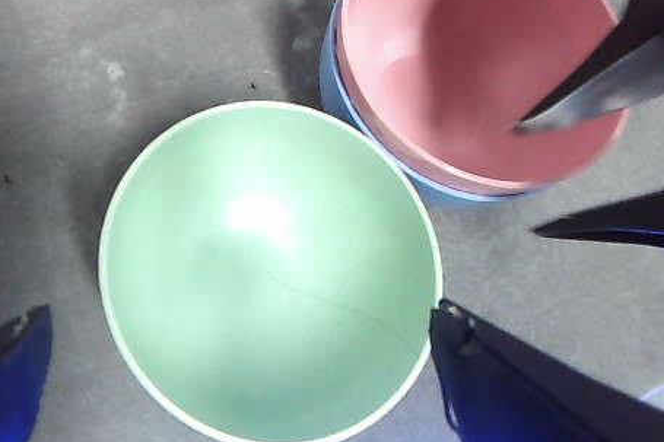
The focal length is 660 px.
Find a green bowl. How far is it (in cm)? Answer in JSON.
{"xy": [272, 276], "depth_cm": 35.2}
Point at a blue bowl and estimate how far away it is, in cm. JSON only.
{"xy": [334, 94], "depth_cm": 33.6}
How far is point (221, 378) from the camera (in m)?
0.31
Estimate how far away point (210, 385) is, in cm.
29.8
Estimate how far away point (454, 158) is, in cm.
39.0
